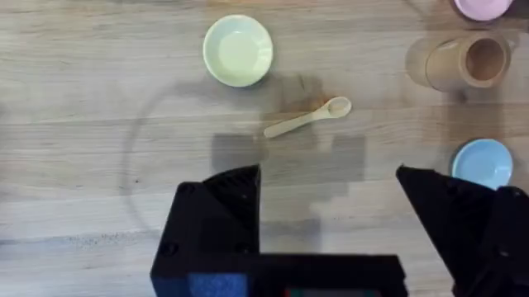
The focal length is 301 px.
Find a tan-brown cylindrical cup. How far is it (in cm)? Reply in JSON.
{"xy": [460, 61], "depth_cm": 31.8}
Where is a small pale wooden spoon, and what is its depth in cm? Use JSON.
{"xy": [308, 117], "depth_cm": 36.6}
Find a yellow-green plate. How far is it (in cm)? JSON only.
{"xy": [238, 49], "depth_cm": 35.2}
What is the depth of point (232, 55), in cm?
35.2
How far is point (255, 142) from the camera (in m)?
0.370
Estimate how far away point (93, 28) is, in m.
0.342
